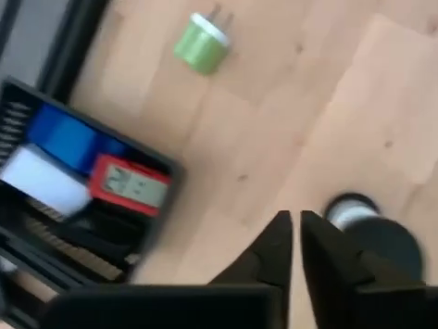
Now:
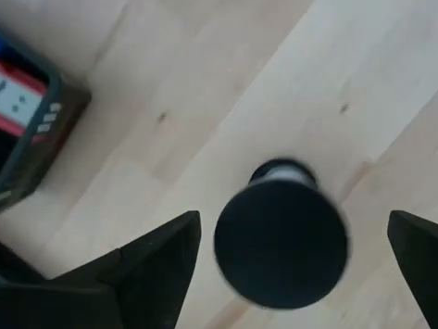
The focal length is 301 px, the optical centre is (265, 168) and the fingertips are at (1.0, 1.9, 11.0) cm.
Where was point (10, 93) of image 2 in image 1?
[132, 181]
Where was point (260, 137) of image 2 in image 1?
[323, 179]
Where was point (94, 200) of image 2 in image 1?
[198, 251]
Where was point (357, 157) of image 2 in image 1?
[408, 181]
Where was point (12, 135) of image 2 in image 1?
[144, 213]
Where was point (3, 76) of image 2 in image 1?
[130, 171]
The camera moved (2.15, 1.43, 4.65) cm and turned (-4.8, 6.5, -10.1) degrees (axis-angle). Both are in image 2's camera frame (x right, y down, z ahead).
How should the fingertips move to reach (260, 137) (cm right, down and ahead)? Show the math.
In image 1: (323, 179)
Lens distortion: small
Corrected for the turn = (323, 179) rotated by (4.8, -6.5, 10.1) degrees = (288, 161)
Parallax in x = 288 − 260 = 28 px
Pixels from centre = 288 − 265 = 23 px
Depth = (focal length × move right − pixels from centre × move ahead) ÷ parallax = (301 × 2.15 − 23 × 4.65) ÷ 28 = (647.15 − 106.95) ÷ 28 = 540.2 ÷ 28 = 19.3 cm
Right of the camera = (x − centre x) × depth ÷ focal length = (260 − 265) × 19.3 ÷ 301 = -0.3 cm
Down from the camera = (y − centre y) × depth ÷ focal length = (137 − 168) × 19.3 ÷ 301 = -2.0 cm
Offset = (right, down, depth) − fingertips = (-0.3, -2.0, 19.3) − (1.0, 1.9, 11.0) = (-1.3, -3.9, 8.3) cm
Between the fingers? no
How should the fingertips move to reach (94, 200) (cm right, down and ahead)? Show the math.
In image 1: (198, 251)
Lens distortion: small
Corrected for the turn = (198, 251) rotated by (4.8, -6.5, 10.1) degrees = (151, 211)
Parallax in x = 151 − 94 = 57 px
Pixels from centre = 151 − 265 = -114 px
Depth = (focal length × move right − pixels from centre × move ahead) ÷ parallax = (301 × 2.15 − (-114) × 4.65) ÷ 57 = (647.15 − (-530.1)) ÷ 57 = 1177.25 ÷ 57 = 20.7 cm
Right of the camera = (x − centre x) × depth ÷ focal length = (94 − 265) × 20.7 ÷ 301 = -11.8 cm
Down from the camera = (y − centre y) × depth ÷ focal length = (200 − 168) × 20.7 ÷ 301 = 2.2 cm
Offset = (right, down, depth) − fingertips = (-11.8, 2.2, 20.7) − (1.0, 1.9, 11.0) = (-12.8, 0.3, 9.7) cm
Between the fingers? no
